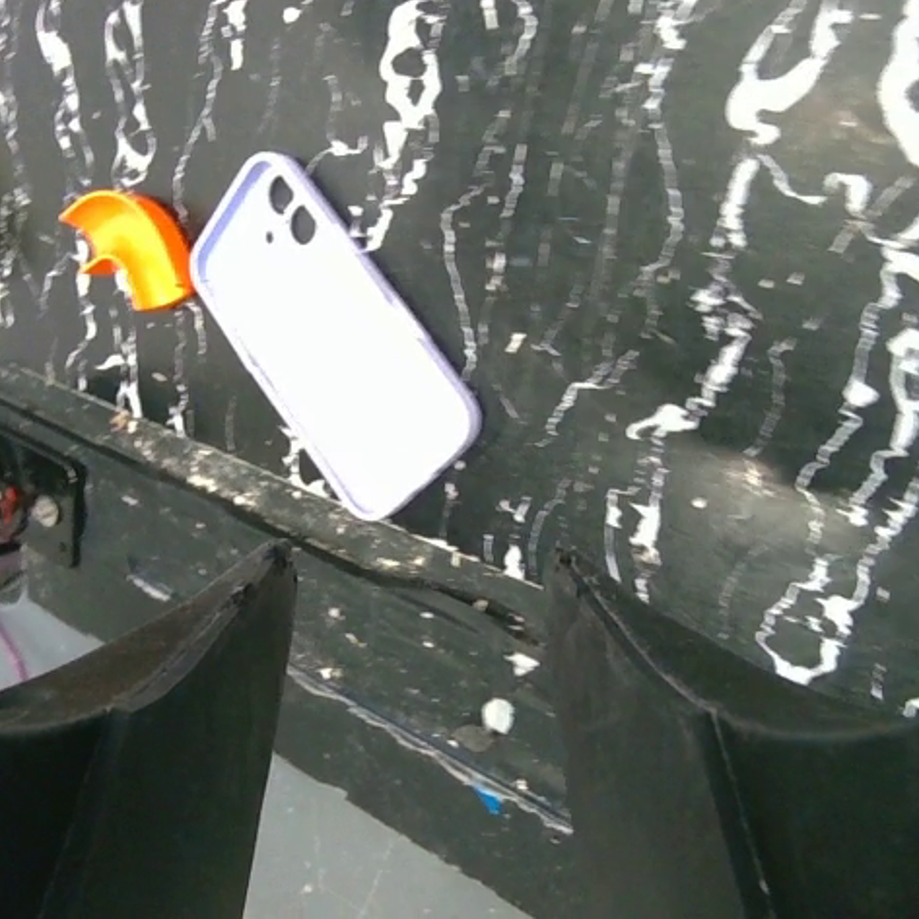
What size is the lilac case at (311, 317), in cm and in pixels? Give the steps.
Actual size ≈ 15.3 cm
Endpoints: (223, 197), (431, 481)
Apparent size = √((431 − 223)² + (481 − 197)²) = 352 px
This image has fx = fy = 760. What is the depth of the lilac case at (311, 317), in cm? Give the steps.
Distance from the camera = focal length × actual size / apparent size = 760 × 15.3 / 352 = 33.0 cm
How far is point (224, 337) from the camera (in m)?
0.361
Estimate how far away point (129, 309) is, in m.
0.392
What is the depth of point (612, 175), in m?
0.252
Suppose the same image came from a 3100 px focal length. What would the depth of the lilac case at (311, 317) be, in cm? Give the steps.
Distance from the camera = focal length × actual size / apparent size = 3100 × 15.3 / 352 = 134.7 cm
